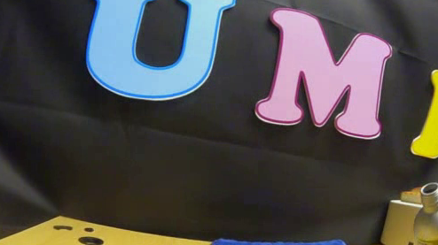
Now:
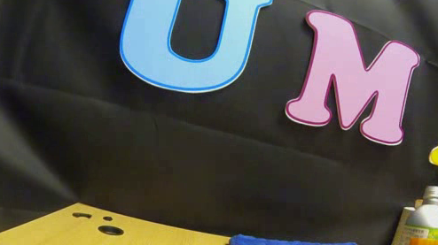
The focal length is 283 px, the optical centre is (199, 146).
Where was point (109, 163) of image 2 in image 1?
[85, 174]
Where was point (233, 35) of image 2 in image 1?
[197, 40]
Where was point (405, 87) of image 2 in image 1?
[379, 78]
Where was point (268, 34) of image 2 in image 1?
[232, 35]
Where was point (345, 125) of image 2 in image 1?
[318, 121]
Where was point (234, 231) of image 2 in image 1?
[214, 235]
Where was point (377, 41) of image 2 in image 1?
[345, 34]
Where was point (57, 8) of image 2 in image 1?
[25, 24]
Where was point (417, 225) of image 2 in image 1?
moved
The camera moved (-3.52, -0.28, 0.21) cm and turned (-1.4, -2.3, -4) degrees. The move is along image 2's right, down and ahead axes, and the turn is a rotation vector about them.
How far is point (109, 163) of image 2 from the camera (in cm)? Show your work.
Same point in image 1: (85, 174)
Lens distortion: too large to triangulate
Depth by eye ≈ 61.9 cm
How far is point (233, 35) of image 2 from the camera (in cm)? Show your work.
Same point in image 1: (197, 40)
Lens distortion: too large to triangulate
Depth by eye ≈ 57.1 cm
